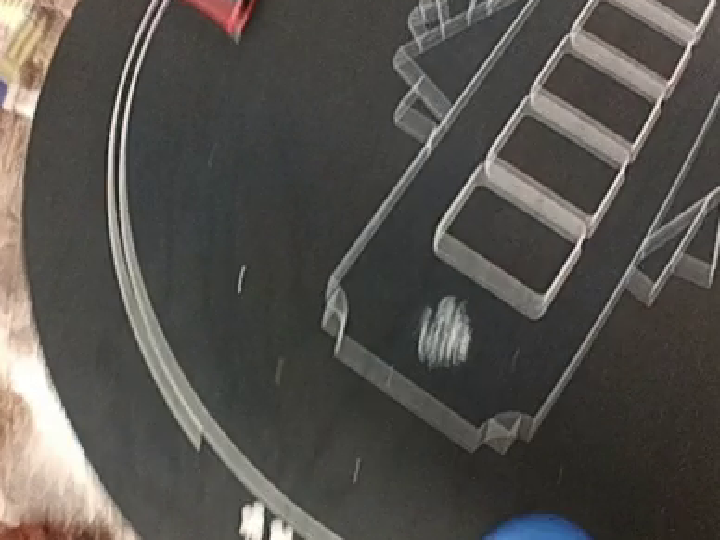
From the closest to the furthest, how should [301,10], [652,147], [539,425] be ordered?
[539,425], [652,147], [301,10]

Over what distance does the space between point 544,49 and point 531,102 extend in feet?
0.088

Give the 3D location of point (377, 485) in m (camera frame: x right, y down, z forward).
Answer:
(0.006, 0.073, 0.207)

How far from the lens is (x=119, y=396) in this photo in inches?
8.84

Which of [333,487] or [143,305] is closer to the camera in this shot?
[333,487]

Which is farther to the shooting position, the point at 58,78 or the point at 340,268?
the point at 58,78

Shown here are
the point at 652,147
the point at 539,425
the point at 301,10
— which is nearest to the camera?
the point at 539,425

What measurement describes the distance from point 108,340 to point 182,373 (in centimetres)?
3.5

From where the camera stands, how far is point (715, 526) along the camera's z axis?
189mm

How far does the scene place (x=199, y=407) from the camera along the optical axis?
22.0cm

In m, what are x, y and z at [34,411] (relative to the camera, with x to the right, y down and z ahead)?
(-0.132, 0.055, 0.229)

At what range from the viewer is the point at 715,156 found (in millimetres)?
222

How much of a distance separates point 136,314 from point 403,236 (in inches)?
4.12

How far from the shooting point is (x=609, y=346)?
0.688ft

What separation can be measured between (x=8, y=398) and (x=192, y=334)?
3.49 inches

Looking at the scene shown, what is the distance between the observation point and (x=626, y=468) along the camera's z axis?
199 mm

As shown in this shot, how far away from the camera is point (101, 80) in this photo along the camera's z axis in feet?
0.857

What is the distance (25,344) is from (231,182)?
10.9 centimetres

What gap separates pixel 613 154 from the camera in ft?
0.744

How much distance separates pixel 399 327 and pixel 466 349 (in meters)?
0.024

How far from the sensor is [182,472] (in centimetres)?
21.5

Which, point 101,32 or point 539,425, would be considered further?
point 101,32

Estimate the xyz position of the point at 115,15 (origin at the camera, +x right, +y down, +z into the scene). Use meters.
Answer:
(-0.113, -0.123, 0.270)
